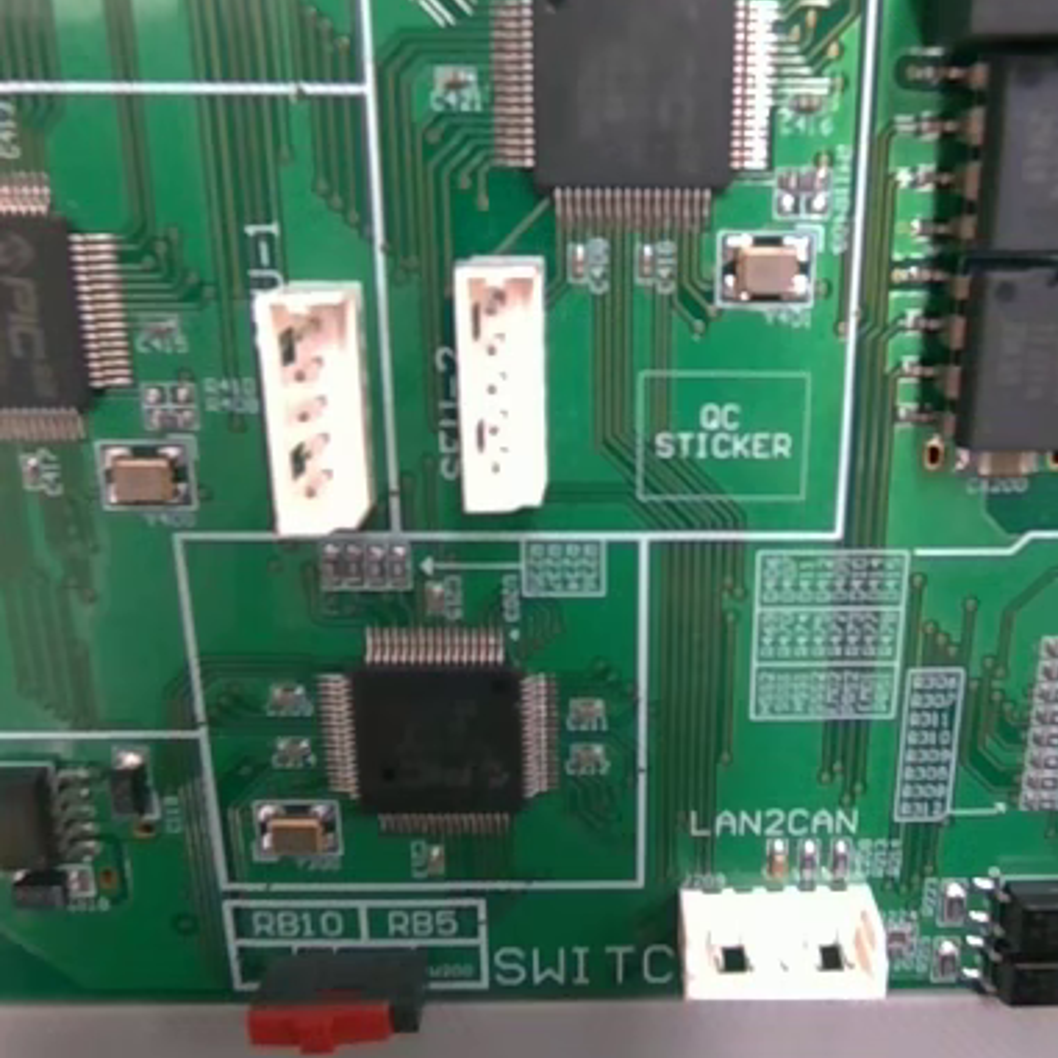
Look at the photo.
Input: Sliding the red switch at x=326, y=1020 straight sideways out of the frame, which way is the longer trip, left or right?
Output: Right
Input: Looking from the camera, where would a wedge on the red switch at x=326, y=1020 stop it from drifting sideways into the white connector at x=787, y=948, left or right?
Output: Right
